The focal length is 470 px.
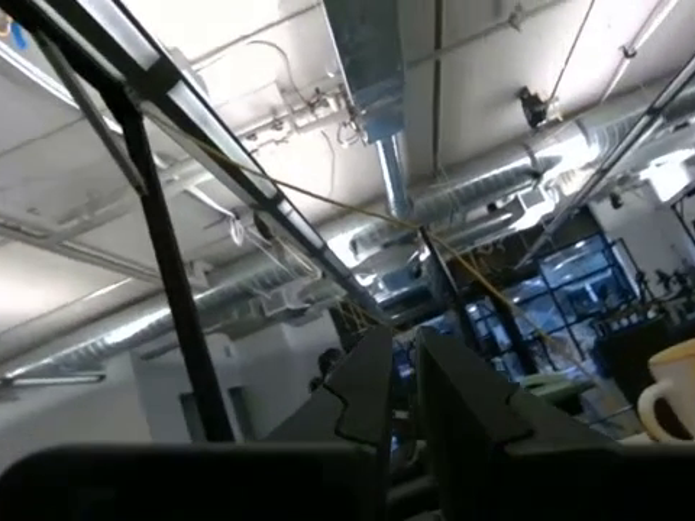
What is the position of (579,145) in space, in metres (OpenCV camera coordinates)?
(2.223, -1.099, 4.367)

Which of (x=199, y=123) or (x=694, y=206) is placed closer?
(x=199, y=123)

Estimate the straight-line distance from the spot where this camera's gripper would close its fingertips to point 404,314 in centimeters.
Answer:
530.2

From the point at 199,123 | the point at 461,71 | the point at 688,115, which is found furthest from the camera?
the point at 688,115

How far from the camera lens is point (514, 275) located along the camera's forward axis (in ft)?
17.473

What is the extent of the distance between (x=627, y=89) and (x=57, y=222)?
15.792 feet

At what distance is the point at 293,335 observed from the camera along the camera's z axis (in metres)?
5.426

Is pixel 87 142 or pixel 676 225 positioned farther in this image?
pixel 676 225

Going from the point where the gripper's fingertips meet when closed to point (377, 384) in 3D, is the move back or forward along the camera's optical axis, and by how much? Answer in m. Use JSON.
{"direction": "back", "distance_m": 0.033}

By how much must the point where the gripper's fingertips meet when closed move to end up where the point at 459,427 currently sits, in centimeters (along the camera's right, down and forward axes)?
(0.4, 0.7, -3.4)

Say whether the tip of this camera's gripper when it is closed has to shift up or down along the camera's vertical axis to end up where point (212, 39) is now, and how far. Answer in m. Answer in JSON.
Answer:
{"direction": "up", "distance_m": 1.146}

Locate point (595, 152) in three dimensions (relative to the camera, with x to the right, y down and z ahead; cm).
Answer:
(247.9, -107.5, 454.9)

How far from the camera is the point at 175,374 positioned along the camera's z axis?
210.99 inches

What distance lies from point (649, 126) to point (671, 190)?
1.435 m

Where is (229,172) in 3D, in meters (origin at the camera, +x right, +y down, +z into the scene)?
(-0.547, -0.406, 2.188)

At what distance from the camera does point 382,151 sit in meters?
3.433

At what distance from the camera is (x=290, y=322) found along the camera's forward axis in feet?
18.007

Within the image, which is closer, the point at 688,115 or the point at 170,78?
the point at 170,78

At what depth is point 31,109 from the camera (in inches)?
96.24

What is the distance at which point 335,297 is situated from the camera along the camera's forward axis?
18.195ft

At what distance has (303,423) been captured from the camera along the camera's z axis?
63 mm

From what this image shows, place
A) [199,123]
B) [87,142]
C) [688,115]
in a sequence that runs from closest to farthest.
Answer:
[199,123] < [87,142] < [688,115]

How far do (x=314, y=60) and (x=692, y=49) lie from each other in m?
3.455

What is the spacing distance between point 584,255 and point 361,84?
3836 millimetres

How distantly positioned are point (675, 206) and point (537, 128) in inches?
89.84

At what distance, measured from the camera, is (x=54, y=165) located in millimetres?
2822

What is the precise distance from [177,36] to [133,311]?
3.075 metres
